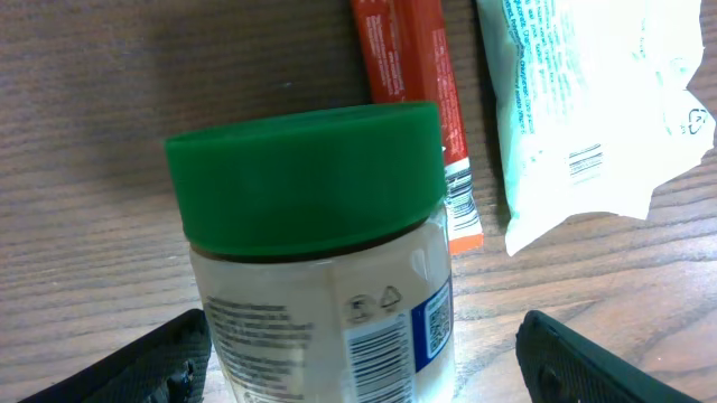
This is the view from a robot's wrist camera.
Q: Reading this image like a line of Arabic text, which would you reach first, the pale green packet near (606, 128) or the barcode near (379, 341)?
A: The pale green packet
Q: If someone denied that the barcode is farther from the camera than the pale green packet near (606, 128), would they be wrong or right?
A: Right
Q: If something is placed just left of the pale green packet near (606, 128) in the picture, is it on the side of the pale green packet near (606, 128) that faces the barcode?
A: Yes
Q: If a radar at the camera scanned the scene, which of the barcode or the pale green packet near (606, 128) would give the longer echo delay?
A: The pale green packet
